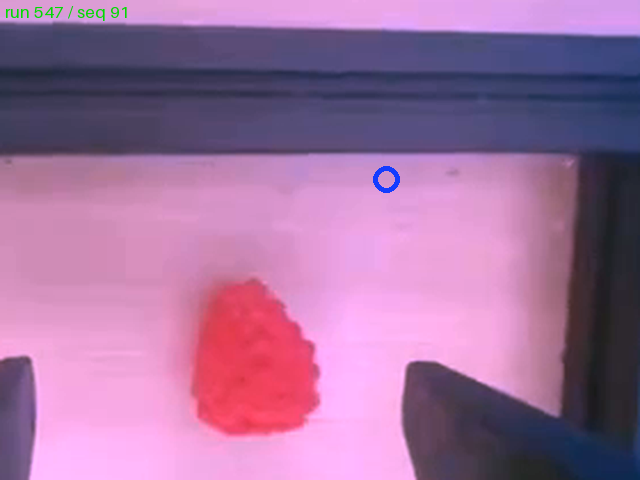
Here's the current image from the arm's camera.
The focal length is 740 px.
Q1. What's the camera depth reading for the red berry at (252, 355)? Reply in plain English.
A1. Roughly 5.3 inches.

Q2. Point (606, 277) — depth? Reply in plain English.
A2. About 6.4 inches.

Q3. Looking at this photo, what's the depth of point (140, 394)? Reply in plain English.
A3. 5.5 inches, roughly.

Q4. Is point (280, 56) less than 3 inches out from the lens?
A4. Nope

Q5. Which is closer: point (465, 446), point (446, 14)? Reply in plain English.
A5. Should be point (465, 446).

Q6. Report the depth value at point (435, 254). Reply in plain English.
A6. Depth: 6.2 inches.

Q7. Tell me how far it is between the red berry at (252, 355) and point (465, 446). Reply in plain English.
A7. Roughly 2.0 inches.

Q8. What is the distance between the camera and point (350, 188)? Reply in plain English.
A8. Estimated at 5.9 inches.

